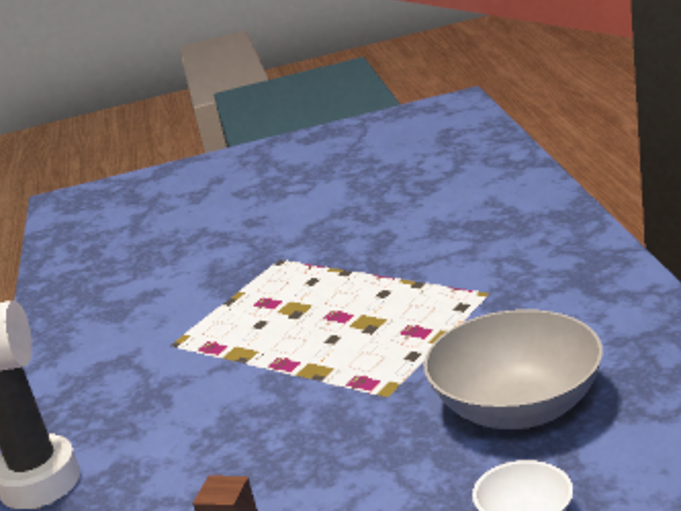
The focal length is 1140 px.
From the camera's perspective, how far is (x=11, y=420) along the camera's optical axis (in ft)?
3.368

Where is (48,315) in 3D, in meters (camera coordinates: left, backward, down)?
(0.365, -1.412, 0.075)

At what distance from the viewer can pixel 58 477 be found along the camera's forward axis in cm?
105.2

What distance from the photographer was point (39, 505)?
1.050 meters

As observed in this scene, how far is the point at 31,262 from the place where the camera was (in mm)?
1567

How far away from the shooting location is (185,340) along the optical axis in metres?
1.292

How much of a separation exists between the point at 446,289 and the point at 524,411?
32.6 centimetres

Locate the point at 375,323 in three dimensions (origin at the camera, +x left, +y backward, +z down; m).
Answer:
(-0.038, -1.247, 0.075)

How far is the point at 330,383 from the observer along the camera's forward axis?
1157mm

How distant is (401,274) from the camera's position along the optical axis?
4.388 feet

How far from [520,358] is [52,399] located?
0.506 m

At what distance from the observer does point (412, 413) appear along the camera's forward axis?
108.5cm

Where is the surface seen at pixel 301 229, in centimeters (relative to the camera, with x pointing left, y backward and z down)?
(5.1, -149.9, -3.3)

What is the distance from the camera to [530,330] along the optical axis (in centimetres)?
110.8

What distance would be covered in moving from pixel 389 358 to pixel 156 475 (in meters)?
0.270
